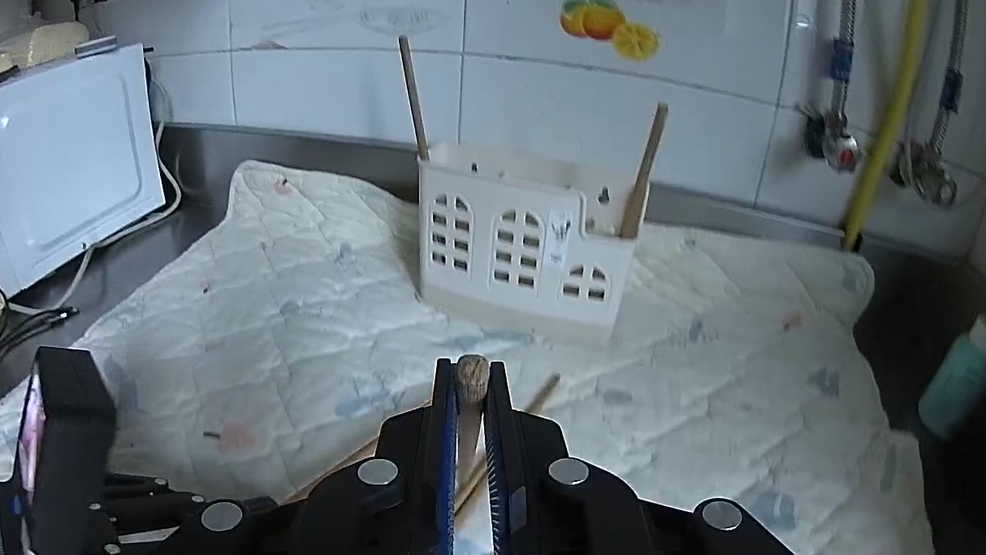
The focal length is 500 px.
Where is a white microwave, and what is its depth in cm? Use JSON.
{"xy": [51, 160], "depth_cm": 44.3}
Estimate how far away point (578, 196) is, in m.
0.38
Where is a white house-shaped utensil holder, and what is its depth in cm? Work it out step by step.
Position in the image: (522, 237)
Opposite edges: (420, 226), (631, 261)
Span in the image = sqrt((631 - 420)**2 + (261 - 226)**2) = 214 px
Physical span ~ 18.6 cm
Depth = focal length * physical span / span in the image = 500 * 18.6 / 214 = 43.5 cm
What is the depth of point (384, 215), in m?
0.57
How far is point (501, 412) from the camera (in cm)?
9.9
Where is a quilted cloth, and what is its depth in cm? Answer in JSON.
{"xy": [303, 316], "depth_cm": 44.9}
